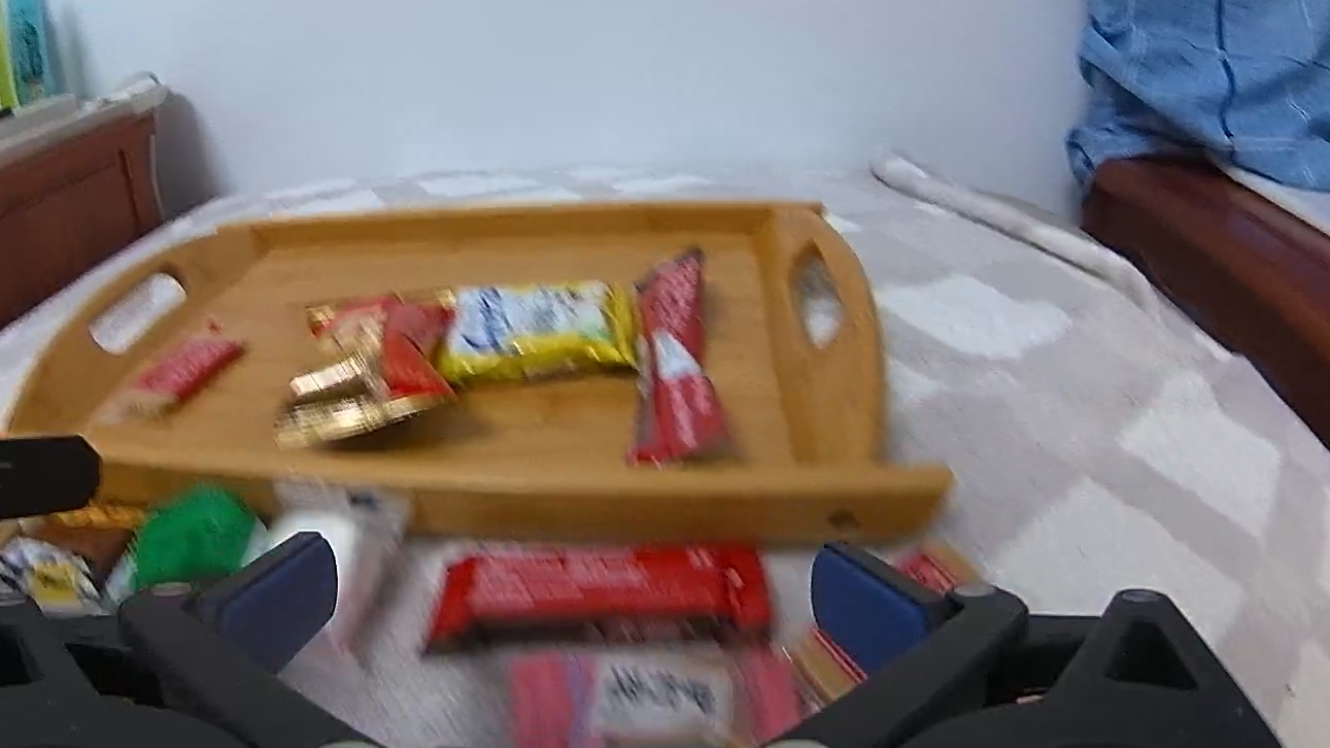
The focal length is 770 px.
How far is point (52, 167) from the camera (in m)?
0.565
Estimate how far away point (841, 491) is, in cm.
20.4
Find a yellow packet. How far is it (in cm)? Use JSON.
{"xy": [508, 329], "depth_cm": 30.5}
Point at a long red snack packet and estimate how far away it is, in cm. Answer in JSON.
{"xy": [679, 412], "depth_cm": 24.2}
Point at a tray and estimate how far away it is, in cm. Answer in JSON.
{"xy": [524, 440], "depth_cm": 26.7}
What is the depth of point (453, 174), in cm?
69.9
